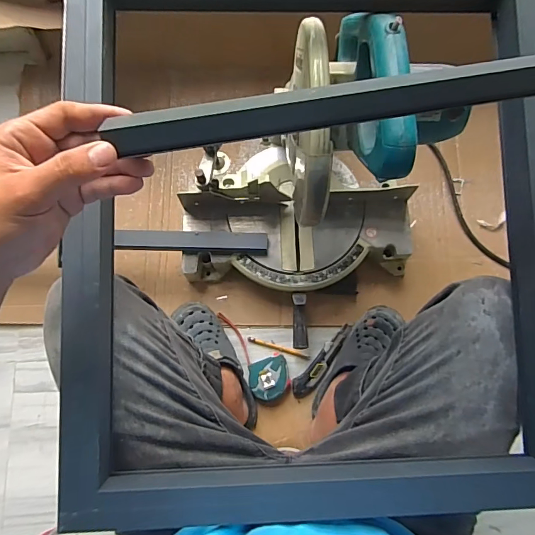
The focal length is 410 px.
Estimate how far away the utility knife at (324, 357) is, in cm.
84.5
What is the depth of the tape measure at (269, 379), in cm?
82.6
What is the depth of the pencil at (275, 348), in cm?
85.8
